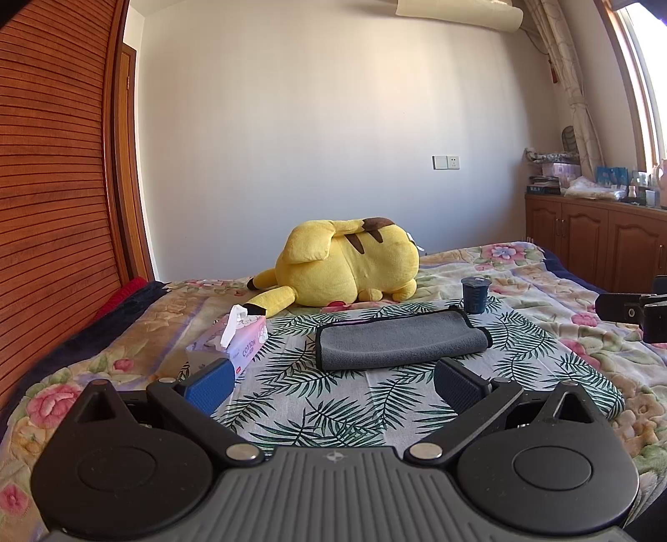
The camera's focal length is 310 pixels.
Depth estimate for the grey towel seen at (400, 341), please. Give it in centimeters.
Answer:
The grey towel seen at (400, 341) appears at a camera distance of 52.6 centimeters.
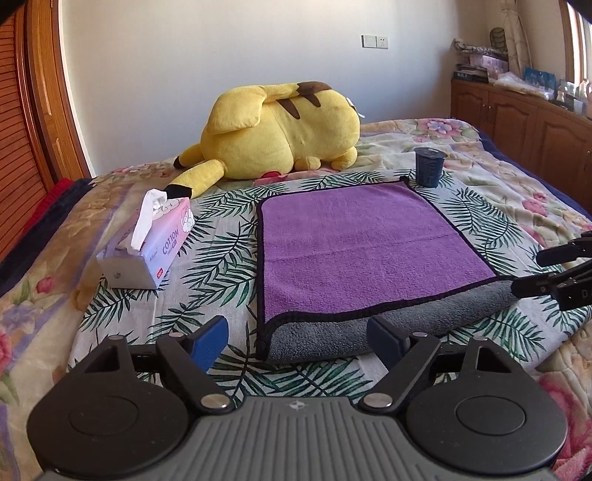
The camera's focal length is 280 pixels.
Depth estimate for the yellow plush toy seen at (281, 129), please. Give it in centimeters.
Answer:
The yellow plush toy seen at (281, 129) appears at a camera distance of 57.7 centimeters.
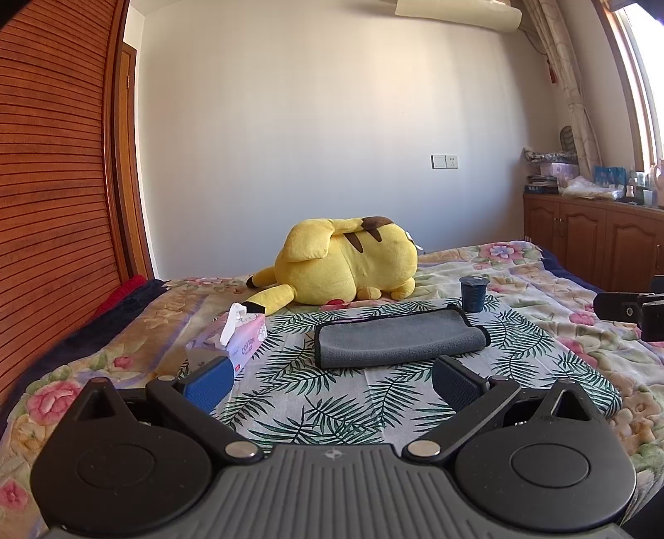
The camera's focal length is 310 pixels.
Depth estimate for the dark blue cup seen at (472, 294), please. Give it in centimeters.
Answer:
The dark blue cup seen at (472, 294) appears at a camera distance of 61.3 centimeters.
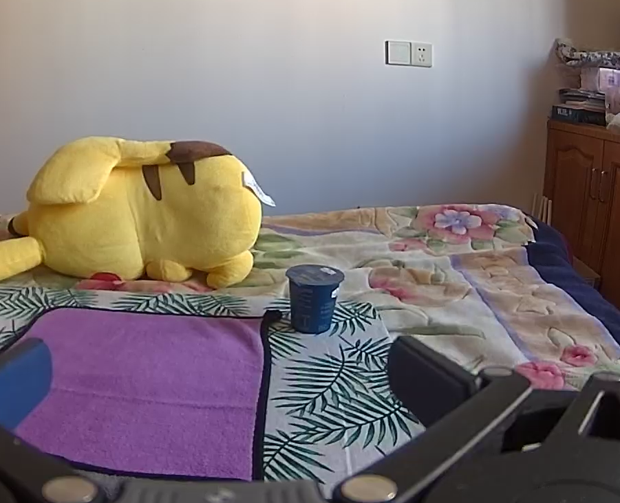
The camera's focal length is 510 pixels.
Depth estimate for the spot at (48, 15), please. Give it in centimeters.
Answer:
The spot at (48, 15) appears at a camera distance of 153.1 centimeters.
